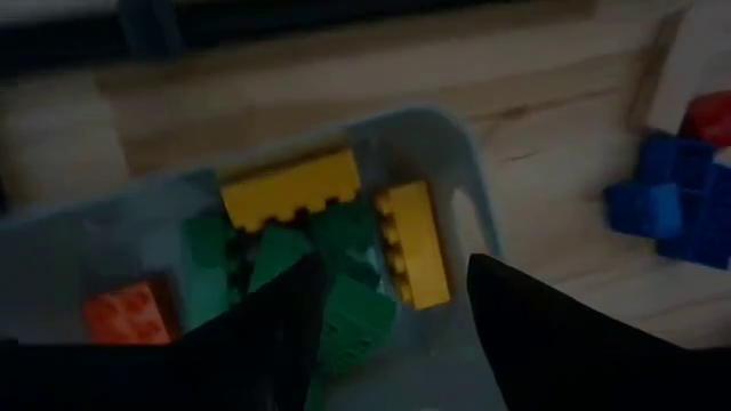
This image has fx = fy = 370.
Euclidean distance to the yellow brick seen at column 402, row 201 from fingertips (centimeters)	8
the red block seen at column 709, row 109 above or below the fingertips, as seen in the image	above
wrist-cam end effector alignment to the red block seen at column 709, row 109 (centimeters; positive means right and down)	[21, -4]
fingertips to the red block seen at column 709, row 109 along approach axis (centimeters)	14
